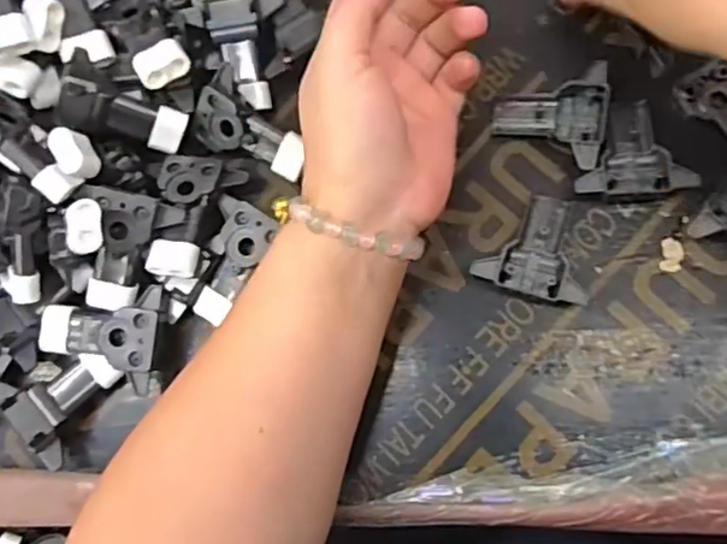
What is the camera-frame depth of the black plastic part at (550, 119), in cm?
38.0
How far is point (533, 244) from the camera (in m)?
0.357
